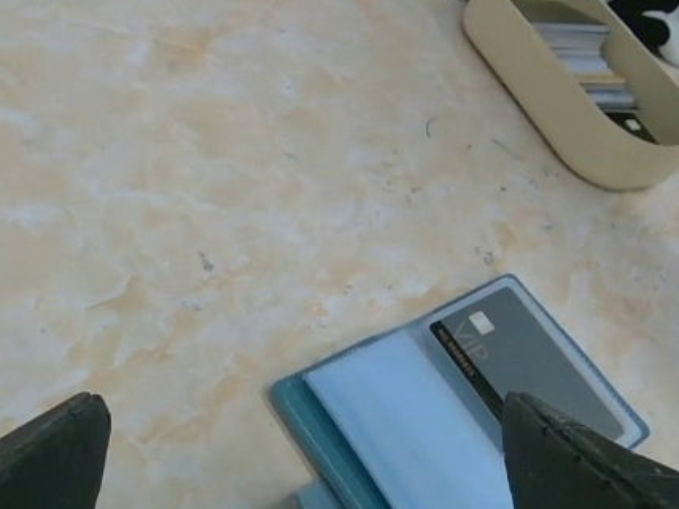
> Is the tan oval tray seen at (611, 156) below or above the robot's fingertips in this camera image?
above
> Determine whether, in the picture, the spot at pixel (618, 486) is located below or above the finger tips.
below
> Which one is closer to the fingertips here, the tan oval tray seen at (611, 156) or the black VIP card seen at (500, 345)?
the black VIP card
